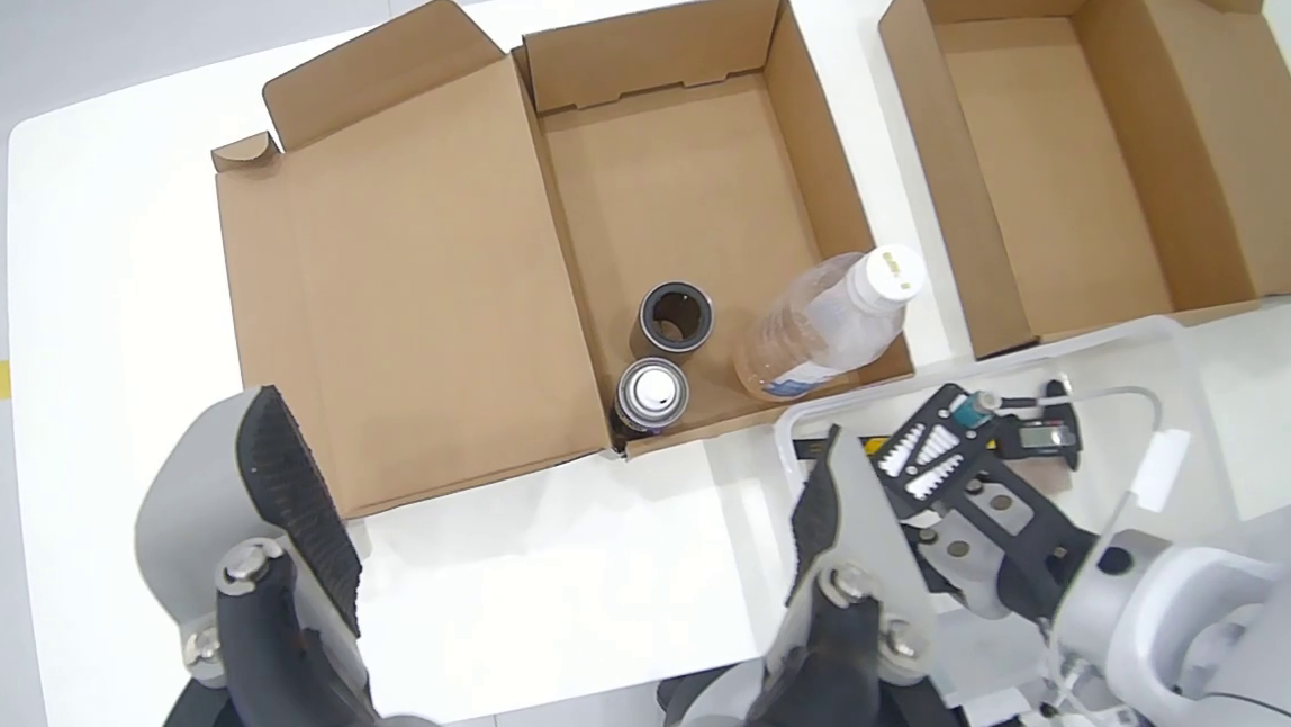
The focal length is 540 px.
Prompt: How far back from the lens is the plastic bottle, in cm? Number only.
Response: 27.8

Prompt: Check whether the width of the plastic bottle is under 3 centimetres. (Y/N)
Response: N.

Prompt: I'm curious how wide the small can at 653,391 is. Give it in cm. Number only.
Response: 4.6

